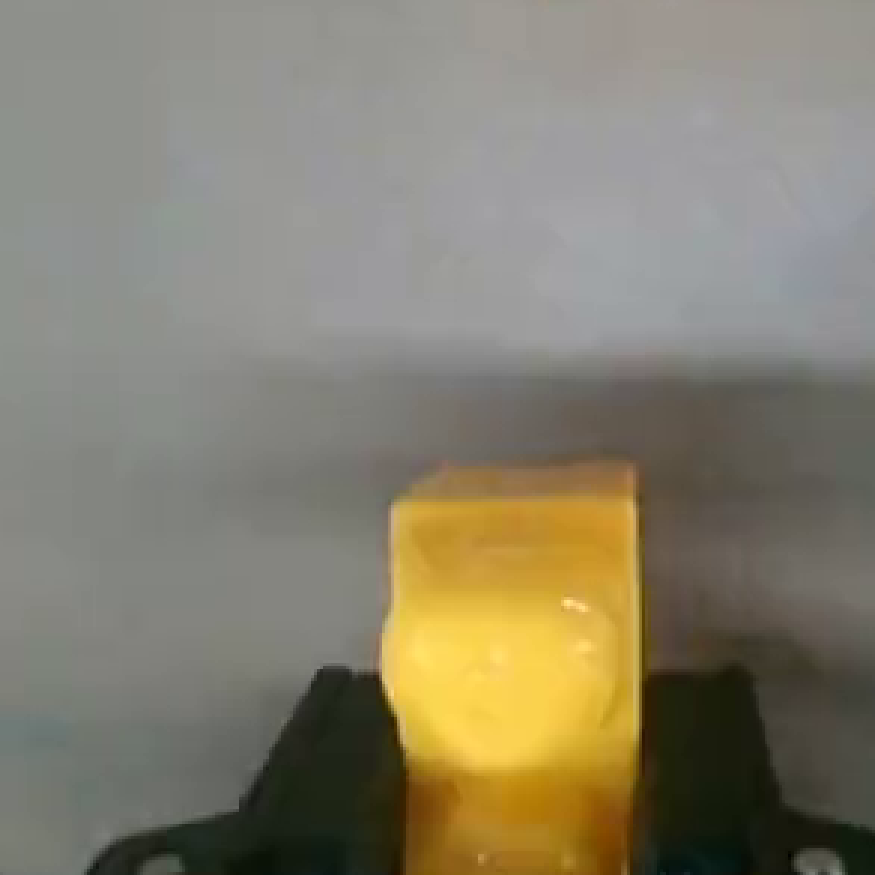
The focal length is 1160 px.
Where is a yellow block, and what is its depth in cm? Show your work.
Position in the image: (515, 628)
Endpoints: (407, 757), (634, 757)
Size in pixels = 634 − 407 = 227 px
Real size ≈ 2.4 cm
Depth = focal length × real size ÷ size in pixels = 1160 × 2.4 ÷ 227 = 12.3 cm
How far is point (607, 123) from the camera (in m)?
0.211
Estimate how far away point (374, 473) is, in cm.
21.3
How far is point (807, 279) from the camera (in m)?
0.208
